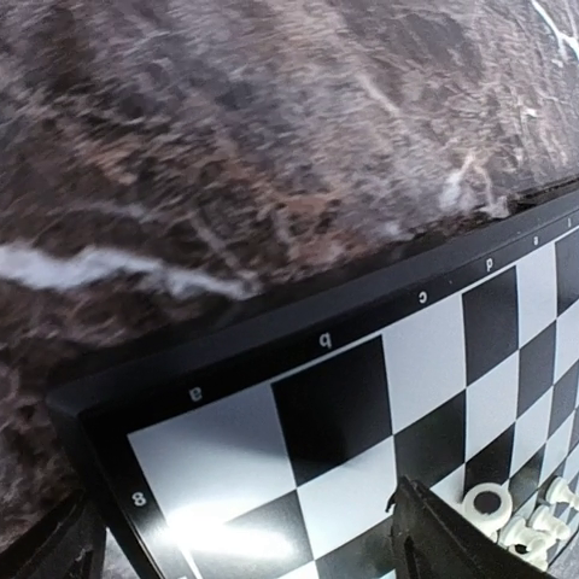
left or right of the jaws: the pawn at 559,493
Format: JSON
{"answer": "right"}
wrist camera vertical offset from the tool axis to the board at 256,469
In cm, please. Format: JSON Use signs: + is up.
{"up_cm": 1.1}
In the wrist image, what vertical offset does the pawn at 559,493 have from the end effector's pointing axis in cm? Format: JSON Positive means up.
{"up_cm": -8.0}
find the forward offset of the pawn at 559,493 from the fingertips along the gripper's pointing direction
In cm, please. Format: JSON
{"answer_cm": 4.0}
